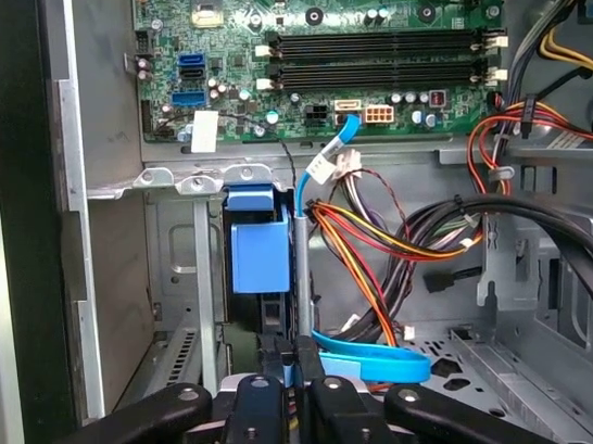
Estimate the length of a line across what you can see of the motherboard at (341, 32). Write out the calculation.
Physical size ≈ 23.7 cm
Opposite edges: (136, 32), (500, 32)
Size in pixels = 500 - 136 = 364 px
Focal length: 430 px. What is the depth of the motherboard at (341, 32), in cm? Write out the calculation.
Distance from the camera = focal length * physical size / size in pixels = 430 * 23.7 / 364 = 28.0 cm
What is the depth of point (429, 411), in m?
0.097
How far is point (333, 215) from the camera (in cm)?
25.5
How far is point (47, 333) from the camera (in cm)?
14.6
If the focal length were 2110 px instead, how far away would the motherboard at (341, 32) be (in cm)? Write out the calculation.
Distance from the camera = focal length * physical size / size in pixels = 2110 * 23.7 / 364 = 137.4 cm
